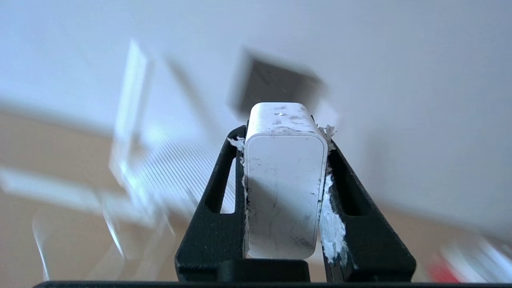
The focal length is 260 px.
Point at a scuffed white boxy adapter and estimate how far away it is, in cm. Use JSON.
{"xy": [285, 148], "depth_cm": 9.9}
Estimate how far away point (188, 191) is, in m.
0.37
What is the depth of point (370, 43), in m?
0.30
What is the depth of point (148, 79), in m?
0.35
